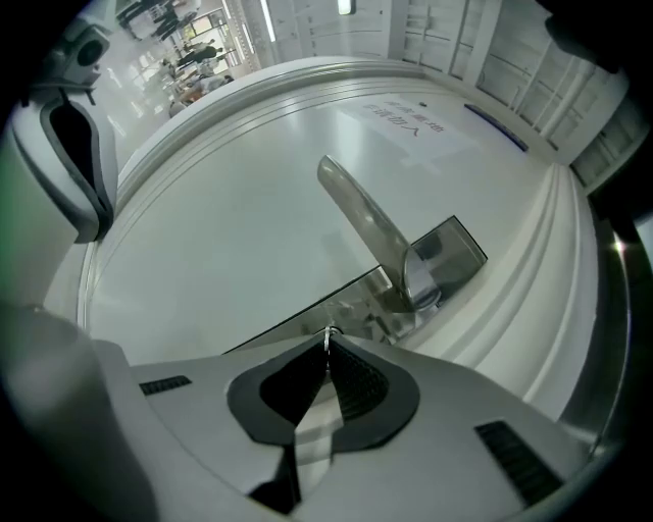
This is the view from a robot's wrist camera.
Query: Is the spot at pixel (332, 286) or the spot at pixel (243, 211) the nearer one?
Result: the spot at pixel (332, 286)
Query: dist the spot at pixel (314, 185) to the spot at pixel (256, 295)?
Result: about 15.1cm
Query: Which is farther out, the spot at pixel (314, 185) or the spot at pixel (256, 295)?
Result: the spot at pixel (314, 185)
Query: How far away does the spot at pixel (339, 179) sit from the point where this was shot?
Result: about 10.9cm
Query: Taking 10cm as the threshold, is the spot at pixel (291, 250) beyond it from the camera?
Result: yes
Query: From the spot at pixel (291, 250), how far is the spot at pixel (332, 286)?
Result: about 5.9cm
